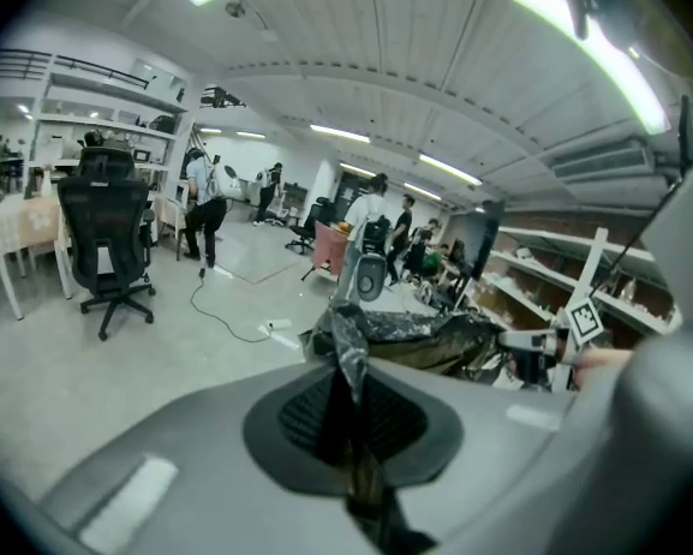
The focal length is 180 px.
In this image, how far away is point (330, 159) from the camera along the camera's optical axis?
14.642ft

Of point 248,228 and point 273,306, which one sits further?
point 248,228

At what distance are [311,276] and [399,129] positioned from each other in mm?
3272

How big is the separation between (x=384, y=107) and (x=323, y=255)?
2.690 metres

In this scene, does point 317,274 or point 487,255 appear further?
point 317,274

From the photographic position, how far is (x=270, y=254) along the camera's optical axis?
3.042 m

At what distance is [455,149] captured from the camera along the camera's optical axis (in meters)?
2.705

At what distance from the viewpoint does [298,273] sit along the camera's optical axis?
2.753m

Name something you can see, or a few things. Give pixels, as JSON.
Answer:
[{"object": "bag", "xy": [404, 334]}]

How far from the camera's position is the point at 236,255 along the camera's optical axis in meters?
2.488

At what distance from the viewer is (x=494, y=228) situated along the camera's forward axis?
4.390 feet

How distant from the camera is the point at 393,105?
2149 millimetres

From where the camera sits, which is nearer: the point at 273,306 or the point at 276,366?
the point at 276,366

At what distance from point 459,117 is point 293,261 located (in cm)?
350.6

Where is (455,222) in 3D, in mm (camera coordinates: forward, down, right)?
(4241, -1420, 2877)

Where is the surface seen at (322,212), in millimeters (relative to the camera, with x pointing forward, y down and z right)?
(3867, -1462, -534)

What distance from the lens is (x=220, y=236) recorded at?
2891 millimetres

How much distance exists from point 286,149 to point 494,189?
18.010 feet
